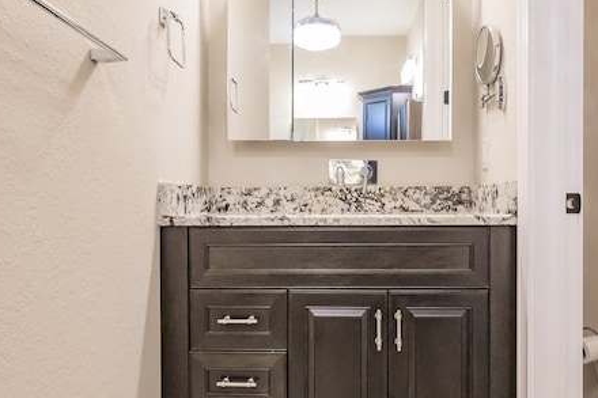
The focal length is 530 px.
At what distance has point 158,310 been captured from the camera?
1598 mm

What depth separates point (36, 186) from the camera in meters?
0.98

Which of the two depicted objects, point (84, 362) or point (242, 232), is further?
point (242, 232)

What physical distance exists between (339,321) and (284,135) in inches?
35.8

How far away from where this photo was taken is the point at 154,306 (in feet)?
5.15

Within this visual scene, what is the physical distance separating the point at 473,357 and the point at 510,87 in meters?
0.82

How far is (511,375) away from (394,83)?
123 cm

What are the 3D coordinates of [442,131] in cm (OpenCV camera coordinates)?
(59, -28, 211)

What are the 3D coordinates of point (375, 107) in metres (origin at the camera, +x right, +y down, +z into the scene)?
(0.32, -0.37, 2.17)

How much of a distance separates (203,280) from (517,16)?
1213 mm

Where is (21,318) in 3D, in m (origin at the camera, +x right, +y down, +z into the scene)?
(-0.47, 0.20, 0.94)

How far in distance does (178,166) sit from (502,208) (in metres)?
1.07

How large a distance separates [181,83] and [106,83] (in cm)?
63

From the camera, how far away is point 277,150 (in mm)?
2231

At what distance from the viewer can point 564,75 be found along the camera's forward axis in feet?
4.54

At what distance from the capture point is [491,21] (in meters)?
1.82

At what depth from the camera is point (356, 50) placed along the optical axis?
2183 mm

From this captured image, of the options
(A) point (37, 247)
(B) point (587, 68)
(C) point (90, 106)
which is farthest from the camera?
(B) point (587, 68)

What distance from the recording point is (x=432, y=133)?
212 cm

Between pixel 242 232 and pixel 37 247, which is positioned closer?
pixel 37 247

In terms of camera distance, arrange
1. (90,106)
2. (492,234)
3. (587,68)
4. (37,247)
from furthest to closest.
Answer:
(587,68)
(492,234)
(90,106)
(37,247)

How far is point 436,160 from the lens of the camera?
7.04 ft

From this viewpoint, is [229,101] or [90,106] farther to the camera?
[229,101]
